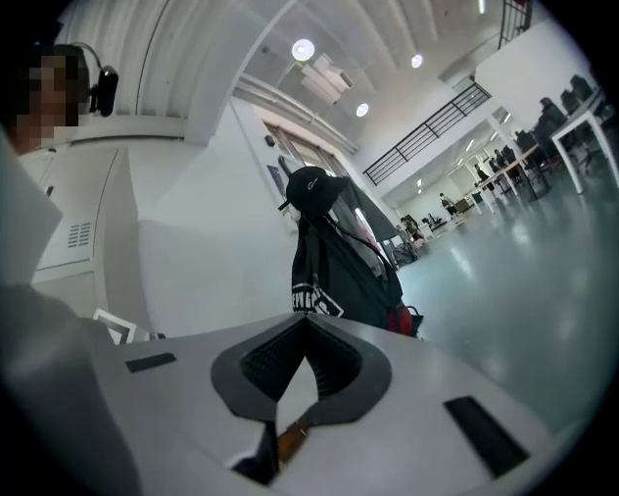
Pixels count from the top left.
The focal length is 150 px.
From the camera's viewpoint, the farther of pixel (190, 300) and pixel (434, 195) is pixel (434, 195).
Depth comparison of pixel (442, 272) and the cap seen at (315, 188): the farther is pixel (442, 272).
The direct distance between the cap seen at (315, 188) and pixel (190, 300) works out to 0.75 m.
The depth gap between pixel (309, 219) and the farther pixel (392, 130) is 3.69 m.
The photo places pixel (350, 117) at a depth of 4.27 m.
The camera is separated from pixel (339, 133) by 4.31 m.
